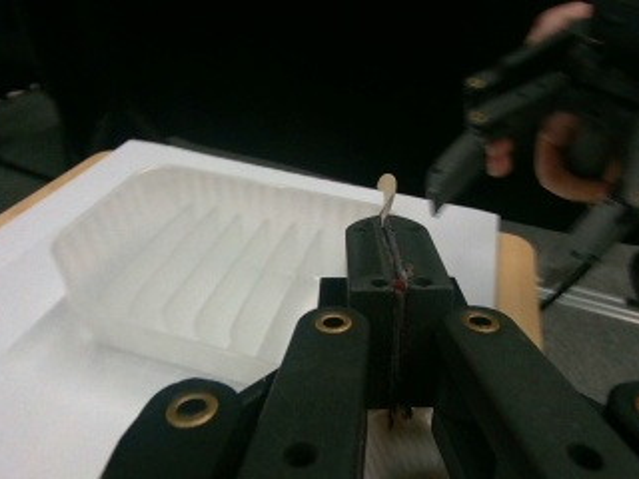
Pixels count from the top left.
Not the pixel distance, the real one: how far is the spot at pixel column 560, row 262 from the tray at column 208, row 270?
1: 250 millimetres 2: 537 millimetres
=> 1: 250 millimetres
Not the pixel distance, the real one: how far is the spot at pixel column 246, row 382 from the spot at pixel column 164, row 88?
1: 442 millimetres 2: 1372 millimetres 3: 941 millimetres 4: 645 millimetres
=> 2: 1372 millimetres
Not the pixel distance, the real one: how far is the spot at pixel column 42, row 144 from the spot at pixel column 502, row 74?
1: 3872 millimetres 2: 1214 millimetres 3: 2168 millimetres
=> 3: 2168 millimetres
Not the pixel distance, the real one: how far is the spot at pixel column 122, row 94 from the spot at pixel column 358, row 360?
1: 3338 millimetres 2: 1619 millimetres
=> 2: 1619 millimetres
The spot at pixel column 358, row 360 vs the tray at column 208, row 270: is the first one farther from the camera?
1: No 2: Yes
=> 1: No
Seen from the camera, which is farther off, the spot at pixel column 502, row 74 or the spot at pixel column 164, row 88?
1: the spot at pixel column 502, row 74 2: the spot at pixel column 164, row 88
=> 2: the spot at pixel column 164, row 88
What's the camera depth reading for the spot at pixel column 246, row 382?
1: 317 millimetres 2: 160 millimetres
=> 1: 317 millimetres
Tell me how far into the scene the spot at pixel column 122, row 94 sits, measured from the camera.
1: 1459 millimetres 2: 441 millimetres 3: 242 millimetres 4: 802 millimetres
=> 1: 1459 millimetres
